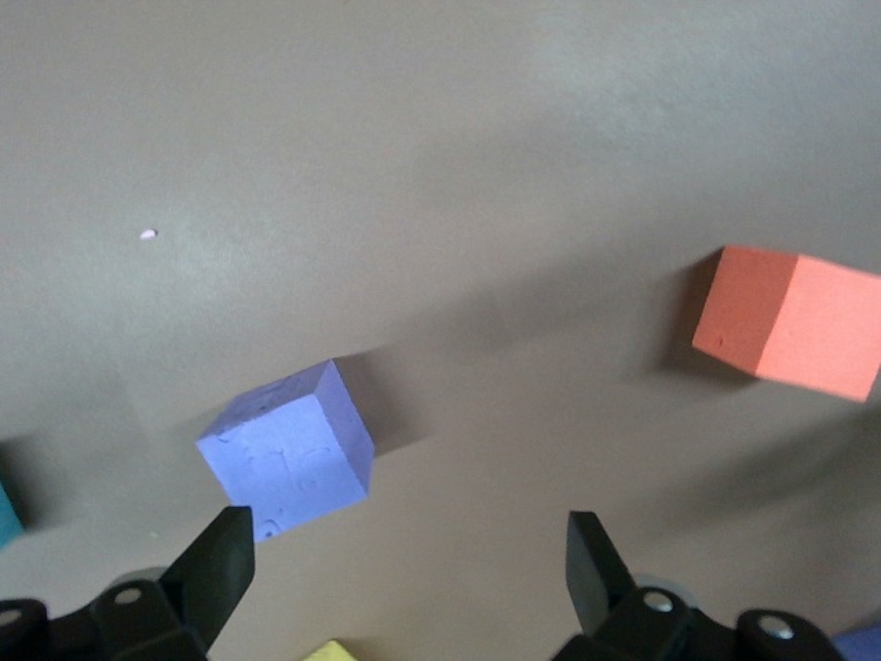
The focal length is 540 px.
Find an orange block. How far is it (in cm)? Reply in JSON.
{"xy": [793, 320], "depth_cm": 25.1}
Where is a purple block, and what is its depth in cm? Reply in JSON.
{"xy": [289, 448], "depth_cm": 25.2}
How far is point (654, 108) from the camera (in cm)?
28.1
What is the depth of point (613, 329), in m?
0.309
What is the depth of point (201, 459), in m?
0.314
